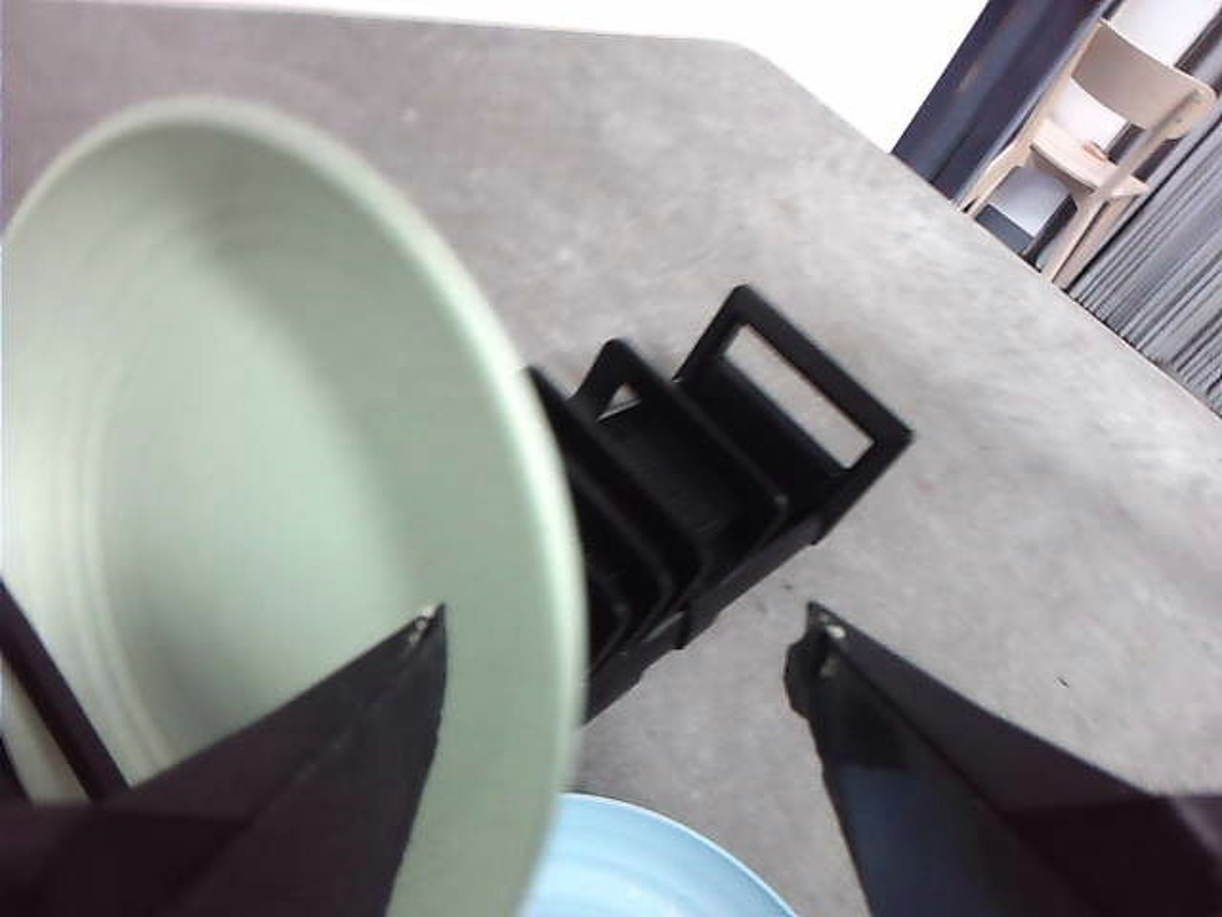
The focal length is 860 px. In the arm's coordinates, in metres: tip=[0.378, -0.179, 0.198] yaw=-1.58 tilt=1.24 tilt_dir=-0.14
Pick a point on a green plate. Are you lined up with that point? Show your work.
Green plate: at (277, 444)
Spot straight below the gripper: (584, 704)
Offset right in the image ≈ -0.070 m
Offset up in the image ≈ 0.078 m
Image right, in the arm's axes = (cos(yaw), sin(yaw)) = (cos(-1.58), sin(-1.58)) = (-0.009, -1.000)
Image up, in the arm's axes = (-sin(yaw), cos(yaw)) = (1.000, -0.009)
Move = offset right · image right + offset up · image up = -0.070 · (-0.009, -1.000) + 0.078 · (1.000, -0.009) = (0.079, 0.069) m
New position = tip + move = (0.378, -0.179) + (0.079, 0.069) = (0.457, -0.110) m
Length of the move = √(0.079² + 0.069²) = 0.105 m
Lined up (within 0.02 m)? 0.105 ≥ 0.02, so no
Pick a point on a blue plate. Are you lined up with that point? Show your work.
Blue plate: at (617, 860)
Spot straight below the gripper: (584, 704)
Offset right in the image ≈ 0.062 m
Offset up in the image ≈ 0.050 m (measured in the arm's xy plane; from this camera angle, the point appears below the landing spot)
Image right, in the arm's axes = (cos(yaw), sin(yaw)) = (cos(-1.58), sin(-1.58)) = (-0.009, -1.000)
Image up, in the arm's axes = (-sin(yaw), cos(yaw)) = (1.000, -0.009)
Move = offset right · image right + offset up · image up = 0.062 · (-0.009, -1.000) + 0.050 · (1.000, -0.009) = (0.049, -0.062) m
New position = tip + move = (0.378, -0.179) + (0.049, -0.062) = (0.427, -0.241) m
Length of the move = √(0.049² + (-0.062)²) = 0.079 m
Lined up (within 0.02 m)? 0.079 ≥ 0.02, so no
